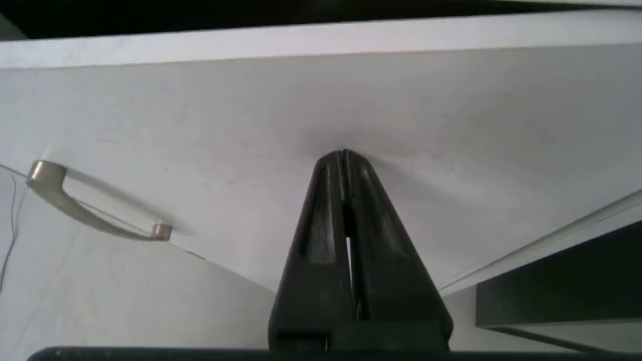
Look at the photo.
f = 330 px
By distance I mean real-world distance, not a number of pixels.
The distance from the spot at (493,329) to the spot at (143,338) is 909 millimeters.
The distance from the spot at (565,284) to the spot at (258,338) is 688 millimeters.
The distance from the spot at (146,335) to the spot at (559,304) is 956 millimeters.
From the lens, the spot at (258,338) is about 844 millimeters away.
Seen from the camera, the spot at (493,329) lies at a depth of 788 millimeters.
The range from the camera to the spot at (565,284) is 478 millimeters.
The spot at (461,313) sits 827 millimeters from the camera.
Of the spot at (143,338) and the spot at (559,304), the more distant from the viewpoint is the spot at (143,338).
